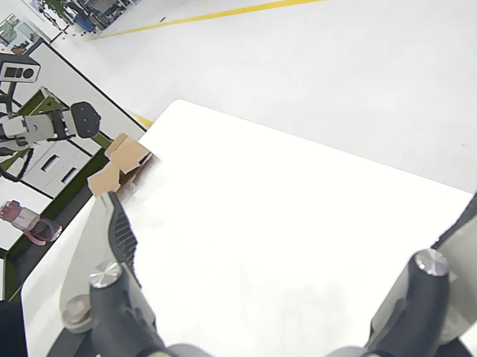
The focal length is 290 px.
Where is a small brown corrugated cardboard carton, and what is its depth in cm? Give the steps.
Pixel: (125, 156)
Endpoints: (93, 194), (137, 142)
Size in the image = √((137 − 93)² + (194 − 142)²) = 68 px
True size ≈ 15.5 cm
Depth = focal length × true size / size in the image = 290 × 15.5 / 68 = 66.1 cm
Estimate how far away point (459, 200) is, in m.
0.285
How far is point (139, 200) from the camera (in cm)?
58.8
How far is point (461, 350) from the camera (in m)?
0.075
